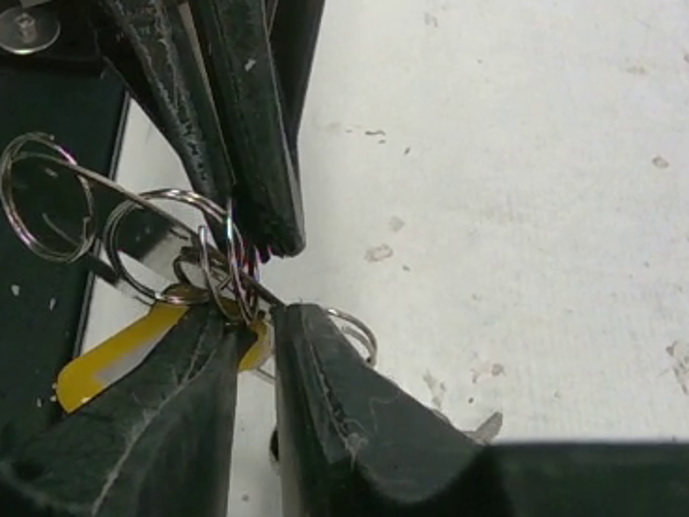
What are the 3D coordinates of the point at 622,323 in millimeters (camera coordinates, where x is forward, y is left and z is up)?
(329, -108, -25)

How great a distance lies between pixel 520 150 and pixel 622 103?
0.214 ft

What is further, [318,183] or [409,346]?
[318,183]

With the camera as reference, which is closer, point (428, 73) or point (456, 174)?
point (456, 174)

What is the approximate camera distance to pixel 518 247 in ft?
1.115

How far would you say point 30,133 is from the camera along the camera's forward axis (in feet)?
1.068

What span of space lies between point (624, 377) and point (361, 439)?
0.837 ft

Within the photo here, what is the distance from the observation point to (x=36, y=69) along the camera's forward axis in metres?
0.344

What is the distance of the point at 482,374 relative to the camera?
306 millimetres

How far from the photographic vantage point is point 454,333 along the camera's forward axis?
31.4 centimetres

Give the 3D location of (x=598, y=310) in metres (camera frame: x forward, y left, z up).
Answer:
(0.330, -0.099, -0.020)

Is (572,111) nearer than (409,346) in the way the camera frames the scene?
No

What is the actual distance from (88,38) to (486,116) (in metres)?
0.184

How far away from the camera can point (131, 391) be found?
0.097 m

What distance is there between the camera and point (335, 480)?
0.079 m

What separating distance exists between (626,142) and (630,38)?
0.240 ft

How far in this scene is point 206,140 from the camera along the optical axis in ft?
0.437
